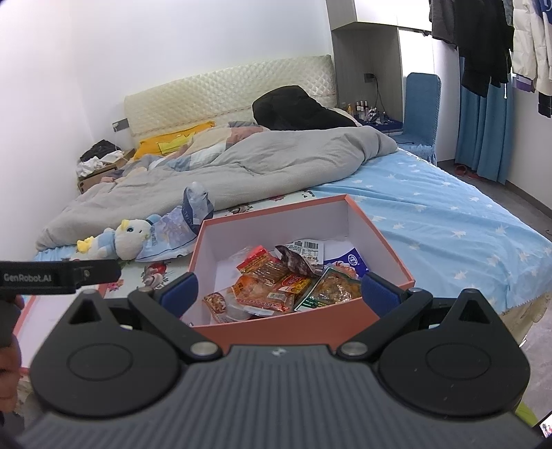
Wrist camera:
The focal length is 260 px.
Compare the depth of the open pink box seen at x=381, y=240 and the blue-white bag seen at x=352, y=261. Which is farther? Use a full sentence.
When the open pink box seen at x=381, y=240 and the blue-white bag seen at x=352, y=261 are compared by camera distance, the farther is the blue-white bag.
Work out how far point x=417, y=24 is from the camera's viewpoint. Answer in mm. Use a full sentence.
Looking through the camera, point x=417, y=24 is about 1375 millimeters away.
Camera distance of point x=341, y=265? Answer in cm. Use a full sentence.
Point x=341, y=265 sits 52.3 centimeters from the camera.
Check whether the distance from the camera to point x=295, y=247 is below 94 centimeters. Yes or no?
yes
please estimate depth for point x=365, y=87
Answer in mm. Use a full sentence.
The range from the camera to point x=365, y=87 is 2033 millimeters.
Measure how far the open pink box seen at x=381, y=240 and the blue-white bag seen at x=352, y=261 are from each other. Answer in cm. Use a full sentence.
Measured point to point, the open pink box seen at x=381, y=240 and the blue-white bag seen at x=352, y=261 are 11.9 centimeters apart.
